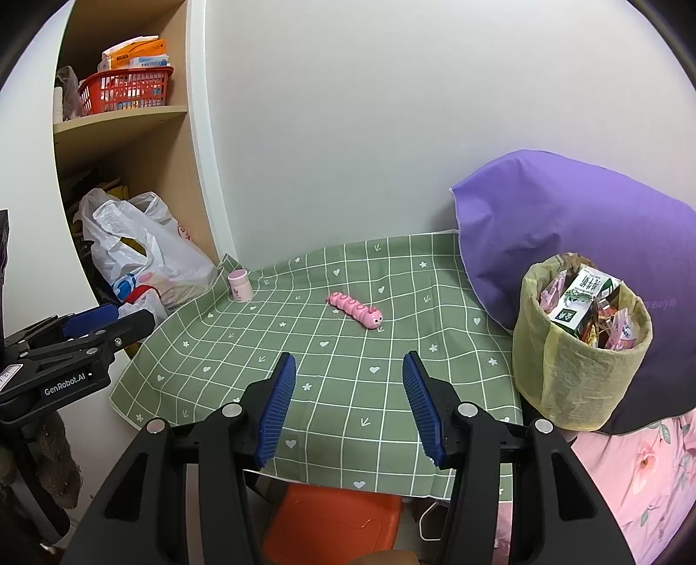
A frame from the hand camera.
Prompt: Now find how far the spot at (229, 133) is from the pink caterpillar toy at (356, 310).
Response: 0.498 m

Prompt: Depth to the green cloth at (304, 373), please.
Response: 0.408 m

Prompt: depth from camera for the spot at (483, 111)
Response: 0.388 m

